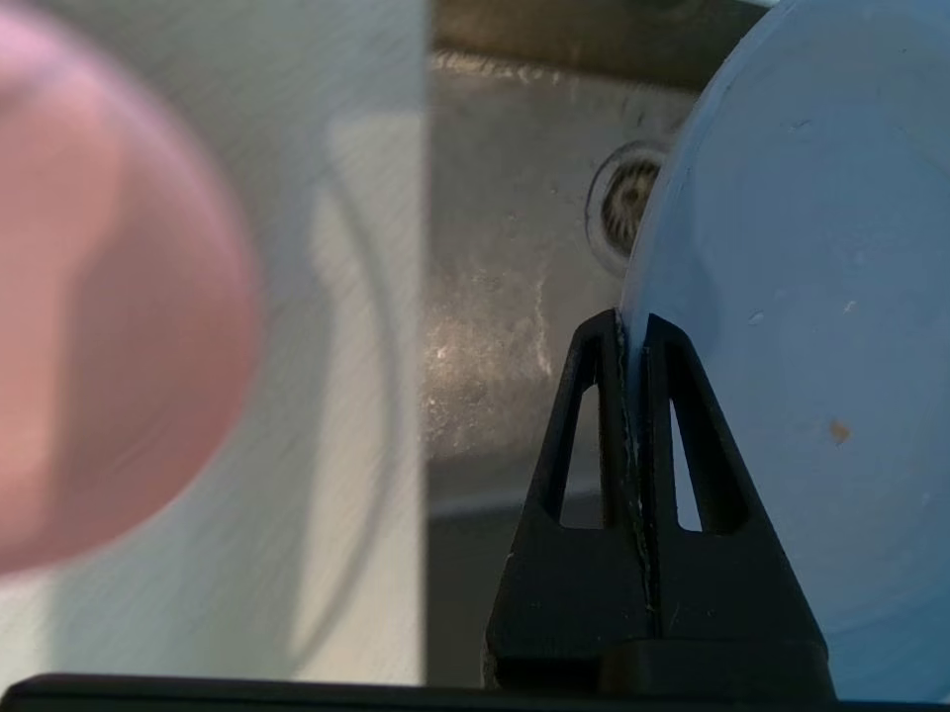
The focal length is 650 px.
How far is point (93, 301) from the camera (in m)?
0.236
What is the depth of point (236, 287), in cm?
25.8
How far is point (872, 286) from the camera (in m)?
0.176
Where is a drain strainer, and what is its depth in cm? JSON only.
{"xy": [625, 176], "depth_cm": 57.7}
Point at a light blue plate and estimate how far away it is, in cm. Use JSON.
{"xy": [881, 258], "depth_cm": 17.5}
